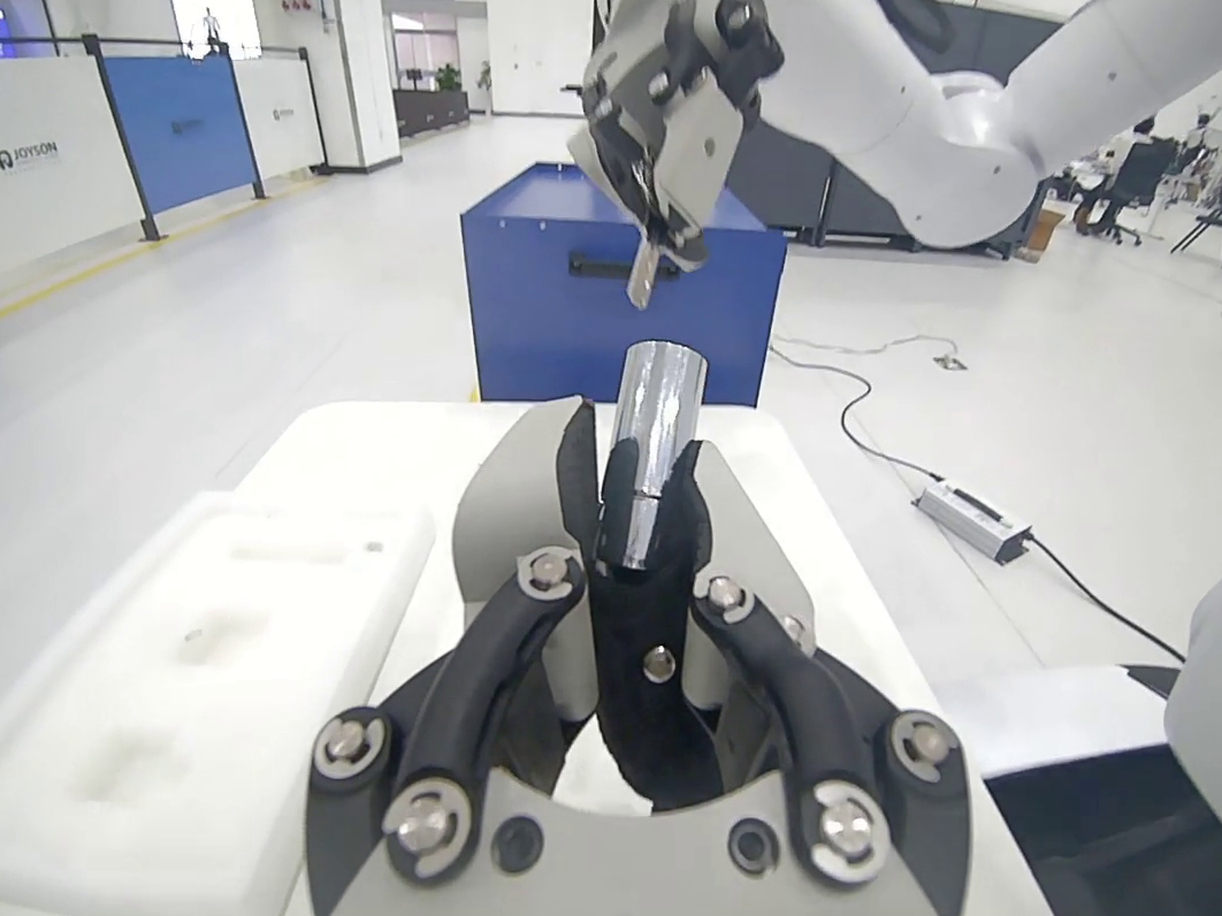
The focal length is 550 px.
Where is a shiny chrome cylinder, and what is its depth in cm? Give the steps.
Location: (662, 382)
Edges: (628, 567), (670, 343)
Span in the image = √((670 − 628)² + (567 − 343)²) = 228 px
Physical span ≈ 4.9 cm
Depth = focal length × physical span ÷ span in the image = 550 × 4.9 ÷ 228 = 11.8 cm
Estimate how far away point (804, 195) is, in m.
3.893
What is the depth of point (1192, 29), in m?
0.285
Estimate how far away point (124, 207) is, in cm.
337.8
